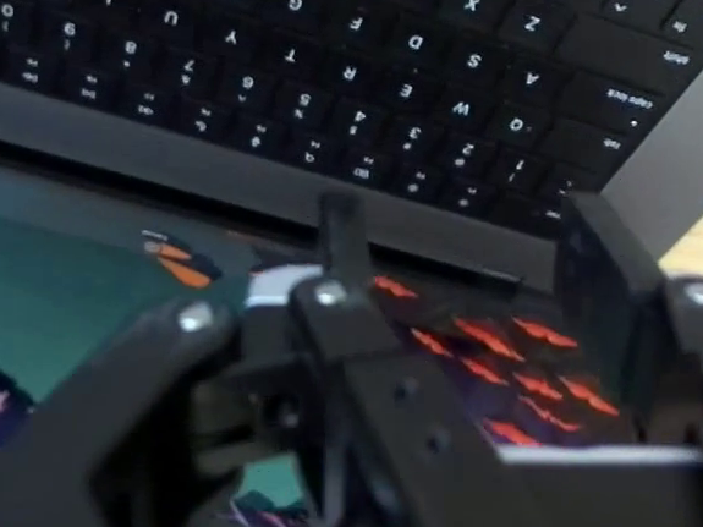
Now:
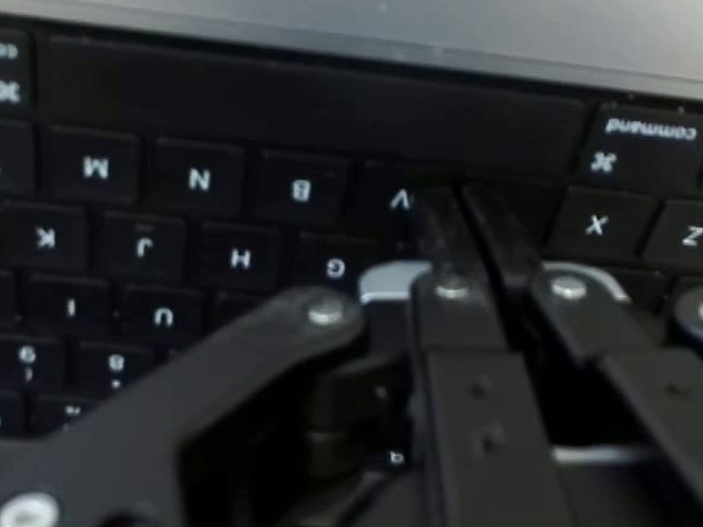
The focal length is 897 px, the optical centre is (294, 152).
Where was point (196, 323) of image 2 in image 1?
[191, 29]
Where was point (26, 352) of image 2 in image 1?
[69, 28]
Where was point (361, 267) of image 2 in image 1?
[312, 5]
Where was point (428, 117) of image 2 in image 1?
out of view
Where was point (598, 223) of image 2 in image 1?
[473, 2]
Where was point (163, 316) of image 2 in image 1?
[170, 17]
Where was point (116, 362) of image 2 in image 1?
[130, 47]
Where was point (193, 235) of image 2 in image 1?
out of view
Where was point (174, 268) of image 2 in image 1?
out of view
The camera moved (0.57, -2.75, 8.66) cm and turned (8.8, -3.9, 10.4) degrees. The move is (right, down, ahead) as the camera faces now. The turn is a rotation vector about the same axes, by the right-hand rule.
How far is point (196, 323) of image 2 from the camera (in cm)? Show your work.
Same point in image 1: (191, 29)
Lens distortion: small
Without the rotation = (191, 29) rotated by (-8.8, 3.9, -10.4) degrees = (245, 182)
Shift in y = 182 − 323 = -141 px
Pixels from centre = 182 − 152 = 30 px
Depth = (focal length × move down − pixels from centre × move ahead) ÷ shift = (897 × (-2.75) − 30 × 8.66) ÷ (-141) = (-2466.75 − 259.8) ÷ (-141) = -2726.55 ÷ (-141) = 19.3 cm
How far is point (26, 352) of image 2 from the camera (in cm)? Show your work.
Same point in image 1: (69, 28)
Lens distortion: small
Without the rotation = (69, 28) rotated by (-8.8, 3.9, -10.4) degrees = (128, 203)
Shift in y = 203 − 352 = -149 px
Pixels from centre = 203 − 152 = 51 px
Depth = (focal length × move down − pixels from centre × move ahead) ÷ shift = (897 × (-2.75) − 51 × 8.66) ÷ (-149) = (-2466.75 − 441.66) ÷ (-149) = -2908.41 ÷ (-149) = 19.5 cm
